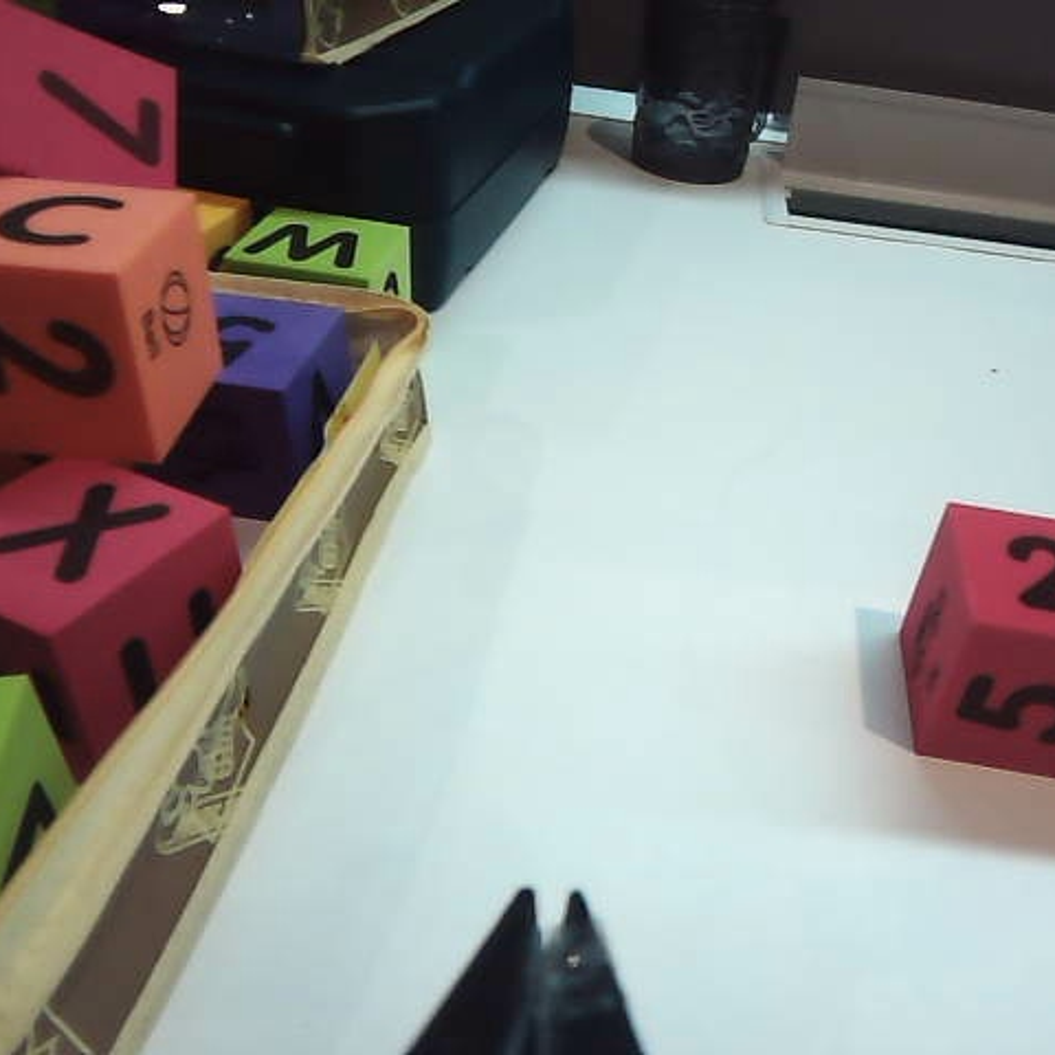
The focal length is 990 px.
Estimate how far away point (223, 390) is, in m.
0.285
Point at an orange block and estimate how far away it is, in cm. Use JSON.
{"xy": [71, 341], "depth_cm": 22.9}
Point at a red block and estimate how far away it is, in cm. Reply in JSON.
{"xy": [1034, 636], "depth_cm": 24.4}
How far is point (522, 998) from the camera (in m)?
0.081
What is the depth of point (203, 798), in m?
0.216
